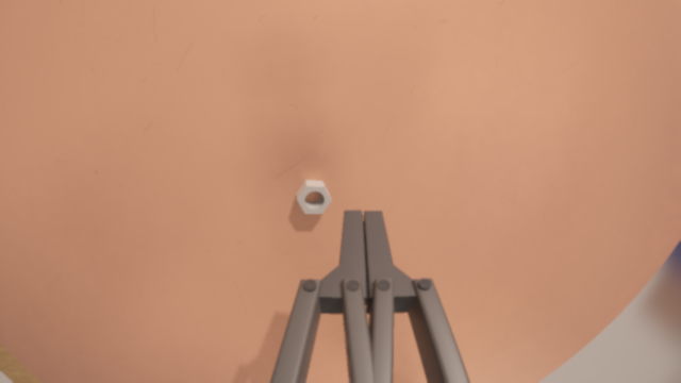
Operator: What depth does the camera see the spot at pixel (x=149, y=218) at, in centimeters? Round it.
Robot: Around 18 cm.
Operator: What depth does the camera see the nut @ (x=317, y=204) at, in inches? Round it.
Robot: Around 8 in.
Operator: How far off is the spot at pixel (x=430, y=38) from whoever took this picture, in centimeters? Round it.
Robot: Around 16 cm.
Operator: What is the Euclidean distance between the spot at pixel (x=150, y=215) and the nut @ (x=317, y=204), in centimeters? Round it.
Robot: Around 12 cm.
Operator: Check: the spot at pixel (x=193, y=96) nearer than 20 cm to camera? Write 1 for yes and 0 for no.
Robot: 1
